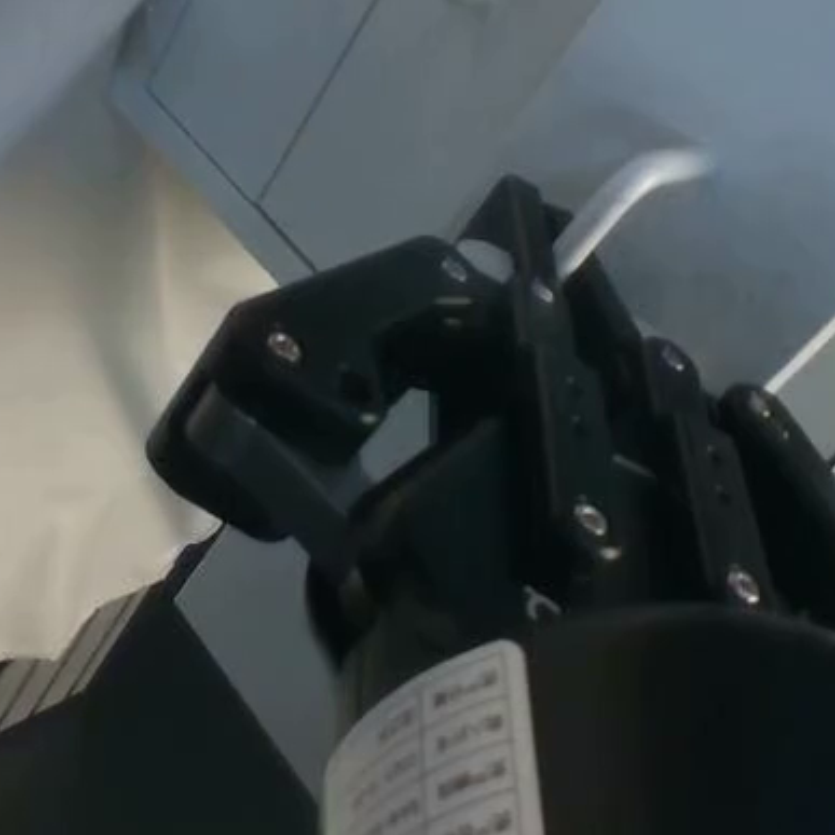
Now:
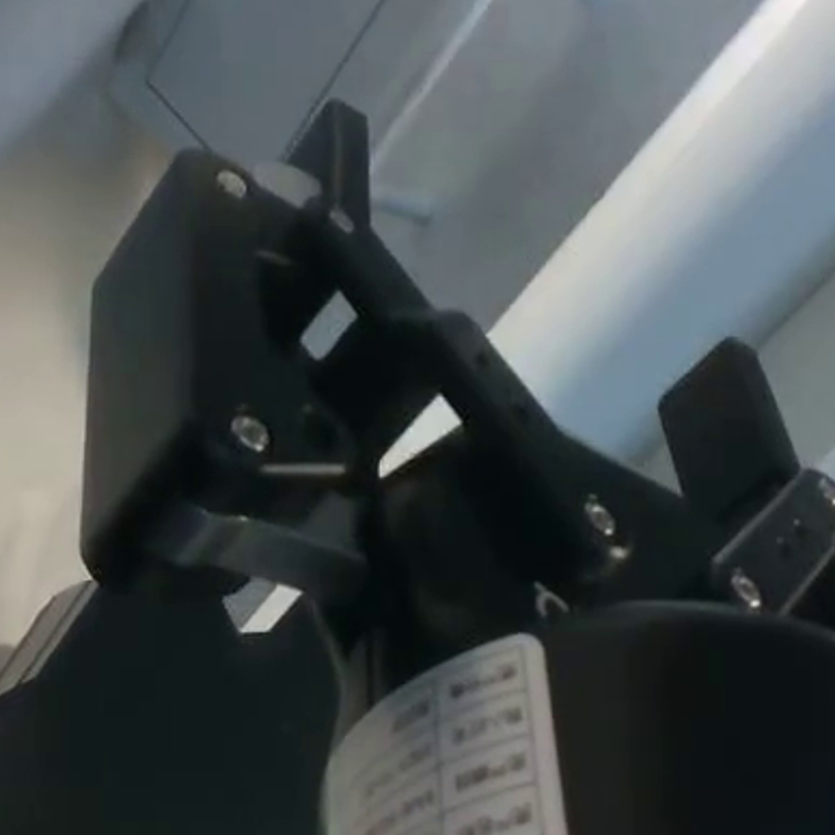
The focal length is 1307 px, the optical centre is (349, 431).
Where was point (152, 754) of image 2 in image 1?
[198, 768]
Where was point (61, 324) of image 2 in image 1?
[80, 336]
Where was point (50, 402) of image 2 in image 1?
[76, 415]
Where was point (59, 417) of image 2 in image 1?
[86, 430]
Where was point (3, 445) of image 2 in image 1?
[29, 458]
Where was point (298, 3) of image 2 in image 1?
[293, 3]
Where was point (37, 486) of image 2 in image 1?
[69, 499]
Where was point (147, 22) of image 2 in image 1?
[147, 28]
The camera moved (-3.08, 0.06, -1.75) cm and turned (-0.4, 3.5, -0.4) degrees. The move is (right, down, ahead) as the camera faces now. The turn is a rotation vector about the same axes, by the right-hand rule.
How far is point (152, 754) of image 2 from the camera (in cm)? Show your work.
Same point in image 1: (198, 768)
Lens distortion: small
With the camera's turn undone = (198, 768) rotated by (0.4, -3.5, 0.4) degrees = (114, 760)
Shift in x = 114 - 152 = -38 px
Pixels from centre = 114 - 349 = -235 px
Depth = (focal length · move right - pixels from centre · move ahead) / shift = (1307 · (-3.08) - (-235) · (-1.75)) / (-38) = (-4025.56 - 411.25) / (-38) = -4436.81 / (-38) = 116.8 cm
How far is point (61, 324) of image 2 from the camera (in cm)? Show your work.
Same point in image 1: (80, 336)
Lens distortion: small
With the camera's turn undone = (80, 336) rotated by (0.4, -3.5, 0.4) degrees = (-4, 323)
Shift in x = -4 - 61 = -65 px
Pixels from centre = -4 - 349 = -353 px
Depth = (focal length · move right - pixels from centre · move ahead) / shift = (1307 · (-3.08) - (-353) · (-1.75)) / (-65) = (-4025.56 - 617.75) / (-65) = -4643.31 / (-65) = 71.4 cm
